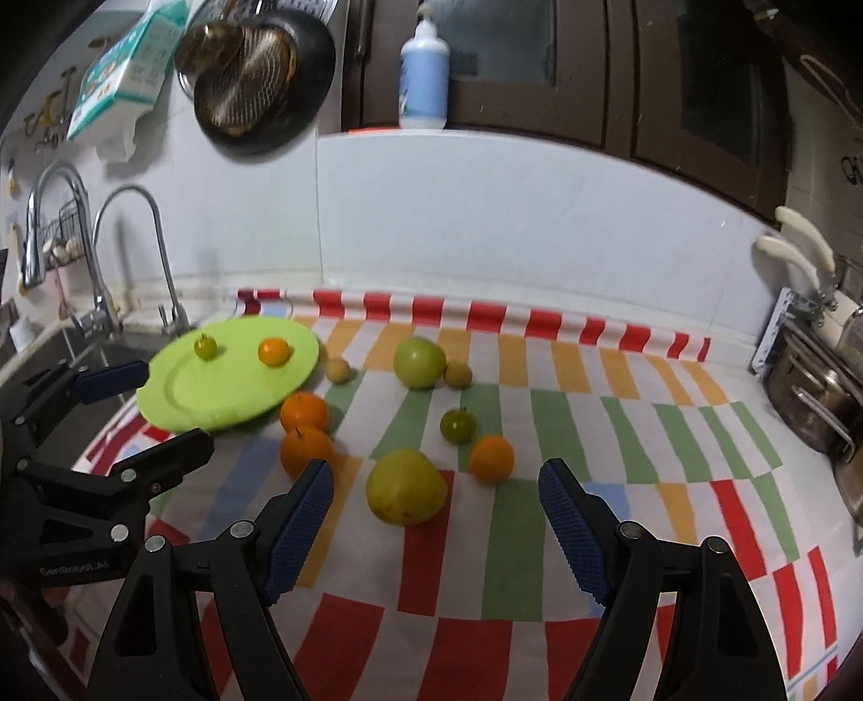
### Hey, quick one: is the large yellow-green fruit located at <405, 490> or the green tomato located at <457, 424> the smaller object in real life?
the green tomato

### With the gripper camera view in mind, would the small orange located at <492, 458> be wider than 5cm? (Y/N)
N

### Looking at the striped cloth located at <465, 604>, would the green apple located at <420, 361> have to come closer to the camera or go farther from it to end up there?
closer

